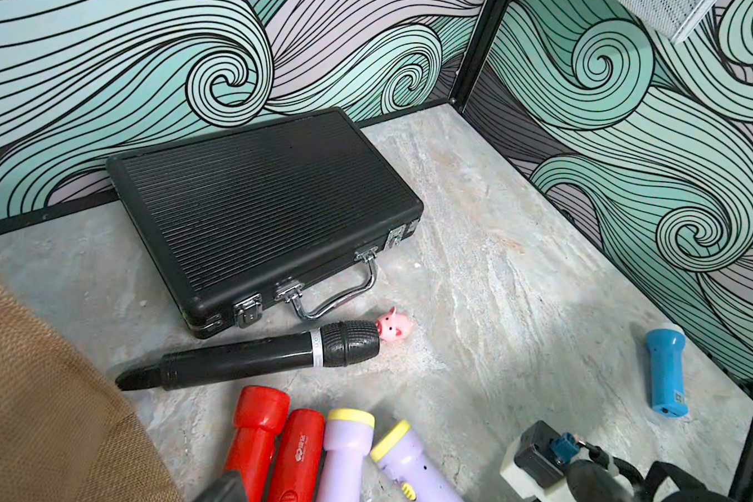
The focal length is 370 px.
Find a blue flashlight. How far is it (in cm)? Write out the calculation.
Position in the image: (665, 371)
Endpoints: (666, 328), (668, 416)
Apparent span = √((668 − 666)² + (416 − 328)²) = 88 px
Actual span ≈ 11.3 cm
Distance = focal length × actual span / apparent span = 370 × 11.3 / 88 = 47.5 cm
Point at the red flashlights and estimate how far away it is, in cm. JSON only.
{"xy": [289, 480], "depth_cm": 31.3}
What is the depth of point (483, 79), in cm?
75.7
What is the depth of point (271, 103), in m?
0.53
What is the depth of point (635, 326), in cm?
57.6
